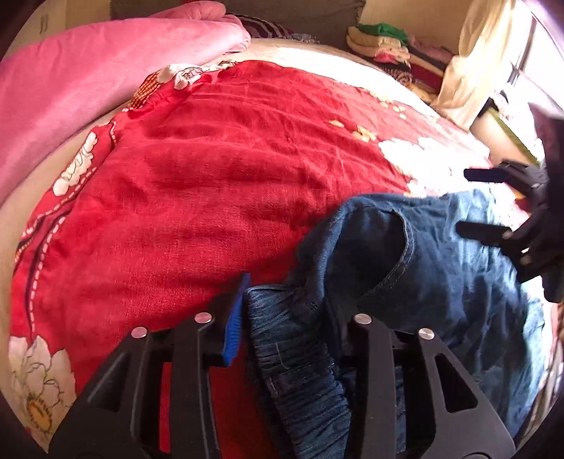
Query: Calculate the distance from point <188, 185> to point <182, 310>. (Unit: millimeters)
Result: 81 mm
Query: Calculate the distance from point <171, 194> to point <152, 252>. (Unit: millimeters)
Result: 42 mm
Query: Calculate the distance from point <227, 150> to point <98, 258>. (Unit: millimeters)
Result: 115 mm
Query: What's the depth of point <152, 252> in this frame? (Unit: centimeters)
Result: 10.9 cm
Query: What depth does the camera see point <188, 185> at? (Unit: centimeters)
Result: 13.5 cm
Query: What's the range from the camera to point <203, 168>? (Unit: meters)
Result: 0.139 m
